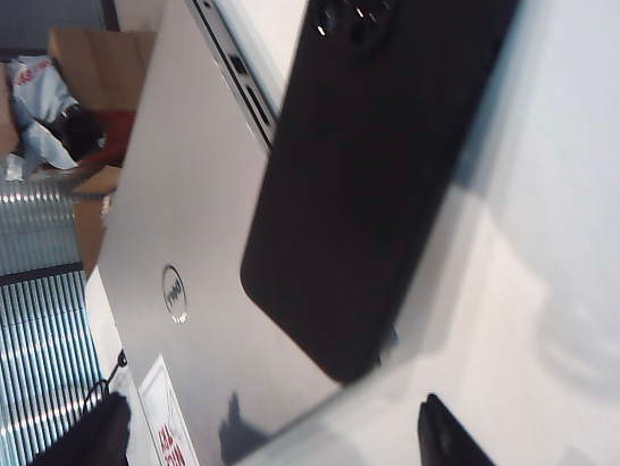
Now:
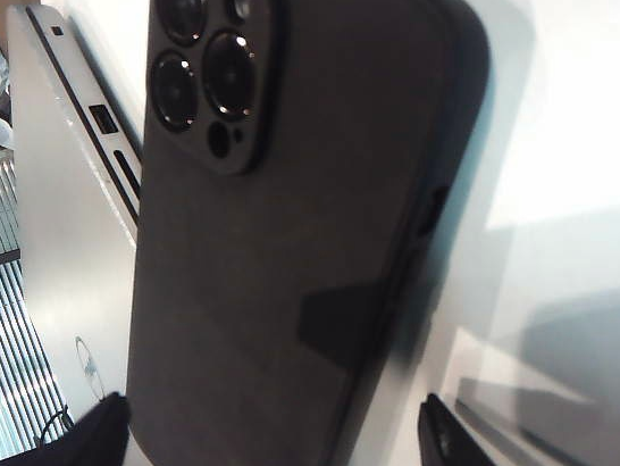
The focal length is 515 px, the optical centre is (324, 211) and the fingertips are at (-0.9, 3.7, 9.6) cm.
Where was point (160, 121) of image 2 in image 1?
[314, 31]
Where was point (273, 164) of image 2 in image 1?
[394, 41]
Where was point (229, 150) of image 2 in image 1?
[366, 38]
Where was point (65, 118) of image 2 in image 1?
[213, 61]
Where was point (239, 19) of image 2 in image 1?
out of view
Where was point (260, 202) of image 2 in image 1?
[382, 68]
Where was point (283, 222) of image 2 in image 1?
[397, 78]
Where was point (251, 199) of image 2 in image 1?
[374, 70]
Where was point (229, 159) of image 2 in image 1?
[365, 44]
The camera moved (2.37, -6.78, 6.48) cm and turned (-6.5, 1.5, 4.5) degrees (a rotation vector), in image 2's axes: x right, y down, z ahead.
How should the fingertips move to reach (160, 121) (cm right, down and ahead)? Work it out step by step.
Match in image 1: (314, 31)
Lens distortion: small
Corrected for the turn = (314, 31) rotated by (6.5, -1.5, -4.5) degrees = (283, -36)
Parallax in y = -36 − 121 = -157 px
Pixels from centre = -36 − 211 = -247 px
Depth = (focal length × move down − pixels from centre × move ahead) ÷ parallax = (515 × (-6.78) − (-247) × 6.48) ÷ (-157) = (-3491.7 − (-1600.56)) ÷ (-157) = -1891.14 ÷ (-157) = 12.0 cm
Right of the camera = (x − centre x) × depth ÷ focal length = (160 − 324) × 12.0 ÷ 515 = -3.8 cm
Down from the camera = (y − centre y) × depth ÷ focal length = (121 − 211) × 12.0 ÷ 515 = -2.1 cm
Offset = (right, down, depth) − fingertips = (-3.8, -2.1, 12.0) − (-0.9, 3.7, 9.6) = (-2.9, -5.8, 2.4) cm
Between the fingers? no
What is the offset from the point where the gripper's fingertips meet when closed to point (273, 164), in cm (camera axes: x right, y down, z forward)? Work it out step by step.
Match in image 1: (394, 41)
Lens distortion: small
Corrected for the turn = (394, 41) rotated by (6.5, -1.5, -4.5) degrees = (367, -31)
Parallax in y = -31 − 164 = -195 px
Pixels from centre = -31 − 211 = -242 px
Depth = (focal length × move down − pixels from centre × move ahead) ÷ parallax = (515 × (-6.78) − (-242) × 6.48) ÷ (-195) = (-3491.7 − (-1568.16)) ÷ (-195) = -1923.54 ÷ (-195) = 9.9 cm
Right of the camera = (x − centre x) × depth ÷ focal length = (273 − 324) × 9.9 ÷ 515 = -1.0 cm
Down from the camera = (y − centre y) × depth ÷ focal length = (164 − 211) × 9.9 ÷ 515 = -0.9 cm
Offset = (right, down, depth) − fingertips = (-1.0, -0.9, 9.9) − (-0.9, 3.7, 9.6) = (-0.1, -4.6, 0.3) cm
Between the fingers? no
